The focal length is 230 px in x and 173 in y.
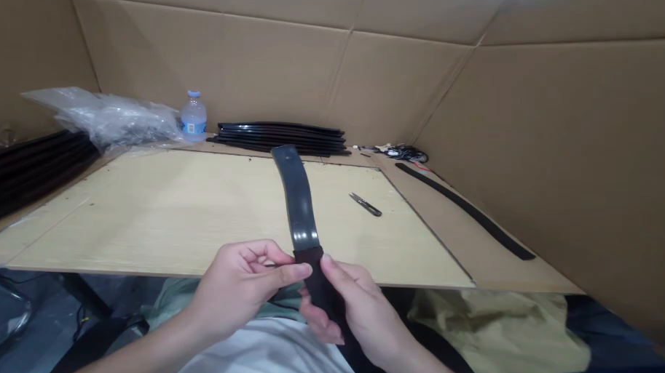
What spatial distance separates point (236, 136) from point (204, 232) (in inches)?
16.83

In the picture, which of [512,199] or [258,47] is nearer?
[258,47]

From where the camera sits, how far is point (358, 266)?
26.7cm

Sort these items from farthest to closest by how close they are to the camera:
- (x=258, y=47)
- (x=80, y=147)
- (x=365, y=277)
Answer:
(x=258, y=47) > (x=80, y=147) > (x=365, y=277)

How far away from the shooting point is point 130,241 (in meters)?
0.311

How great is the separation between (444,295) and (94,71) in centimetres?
141.2

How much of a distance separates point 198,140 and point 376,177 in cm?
54.8

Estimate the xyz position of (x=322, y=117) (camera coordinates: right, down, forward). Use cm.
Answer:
(-3.1, -30.5, 74.9)

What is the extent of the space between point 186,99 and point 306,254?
0.684 metres

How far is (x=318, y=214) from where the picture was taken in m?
0.486

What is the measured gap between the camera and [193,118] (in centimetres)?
57.4

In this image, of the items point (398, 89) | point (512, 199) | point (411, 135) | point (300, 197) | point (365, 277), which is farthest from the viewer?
point (411, 135)

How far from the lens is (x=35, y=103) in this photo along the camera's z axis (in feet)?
1.179

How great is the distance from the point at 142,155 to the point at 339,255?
565 millimetres

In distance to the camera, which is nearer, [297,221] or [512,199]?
[297,221]

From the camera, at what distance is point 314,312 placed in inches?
9.14

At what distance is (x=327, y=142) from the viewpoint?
2.445 ft

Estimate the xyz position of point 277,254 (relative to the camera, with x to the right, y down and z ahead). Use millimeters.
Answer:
(-55, 88, 235)

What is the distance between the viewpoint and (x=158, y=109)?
55.3 centimetres

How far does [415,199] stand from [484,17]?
64.5cm

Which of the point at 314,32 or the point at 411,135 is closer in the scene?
the point at 314,32

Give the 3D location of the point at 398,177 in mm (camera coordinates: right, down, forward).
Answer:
(179, -40, 721)

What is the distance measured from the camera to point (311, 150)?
2.381 ft
